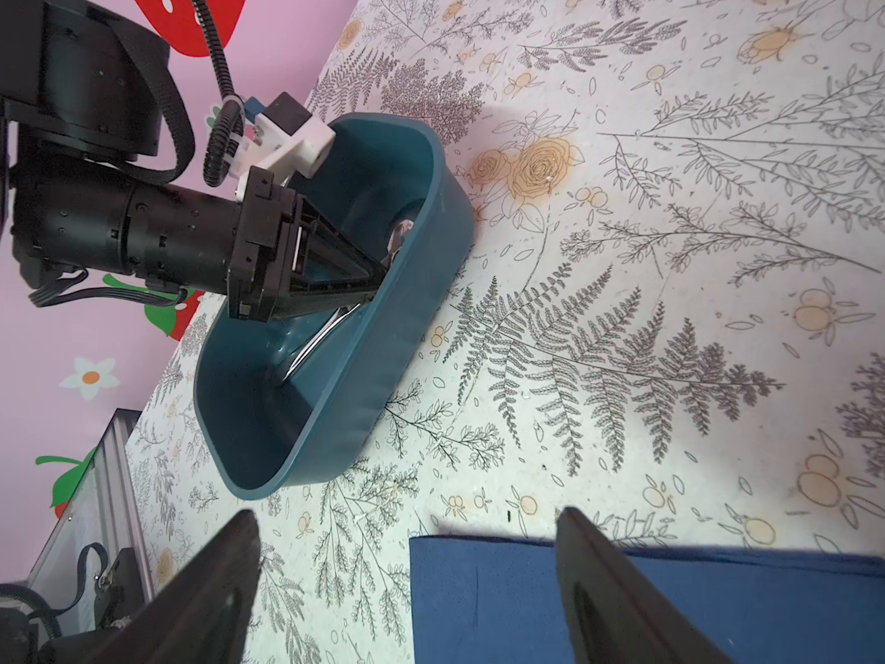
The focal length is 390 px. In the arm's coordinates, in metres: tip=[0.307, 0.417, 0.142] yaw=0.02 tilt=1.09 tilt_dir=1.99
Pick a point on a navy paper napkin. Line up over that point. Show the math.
Navy paper napkin: pixel (701, 604)
Spot straight below the gripper: (561, 530)
Error right in the picture ≈ 0.049 m
Error up in the picture ≈ -0.023 m
Picture right, in the arm's axes = (cos(yaw), sin(yaw)) = (cos(0.02), sin(0.02)) = (1.000, 0.020)
Picture up, in the arm's axes = (-sin(yaw), cos(yaw)) = (-0.020, 1.000)
Move = error right · picture right + error up · picture up = 0.049 · (1.000, 0.020) + (-0.023) · (-0.020, 1.000) = (0.049, -0.022) m
New position = tip + move = (0.307, 0.417) + (0.049, -0.022) = (0.356, 0.395) m
Distance to move = √(0.049² + (-0.022)²) = 0.054 m
Lined up before the move (within 0.02 m)? 0.054 ≥ 0.02, so no
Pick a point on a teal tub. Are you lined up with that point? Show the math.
Teal tub: pixel (399, 344)
Spot straight below the gripper: (561, 530)
Error right in the picture ≈ -0.074 m
Error up in the picture ≈ 0.099 m
Picture right, in the arm's axes = (cos(yaw), sin(yaw)) = (cos(0.02), sin(0.02)) = (1.000, 0.020)
Picture up, in the arm's axes = (-sin(yaw), cos(yaw)) = (-0.020, 1.000)
Move = error right · picture right + error up · picture up = -0.074 · (1.000, 0.020) + 0.099 · (-0.020, 1.000) = (-0.076, 0.098) m
New position = tip + move = (0.307, 0.417) + (-0.076, 0.098) = (0.231, 0.515) m
Distance to move = √((-0.076)² + 0.098²) = 0.124 m
Lined up (within 0.02 m)? 0.124 ≥ 0.02, so no
